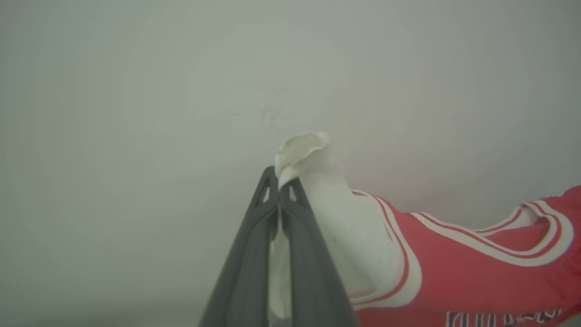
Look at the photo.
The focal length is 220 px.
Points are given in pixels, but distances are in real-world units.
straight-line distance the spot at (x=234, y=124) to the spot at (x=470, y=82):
31.1 centimeters
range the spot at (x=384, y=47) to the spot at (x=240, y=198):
26.4 centimeters
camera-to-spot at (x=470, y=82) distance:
28.3 centimeters
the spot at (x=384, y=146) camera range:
30.4 centimeters
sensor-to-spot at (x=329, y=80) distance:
26.2 centimeters
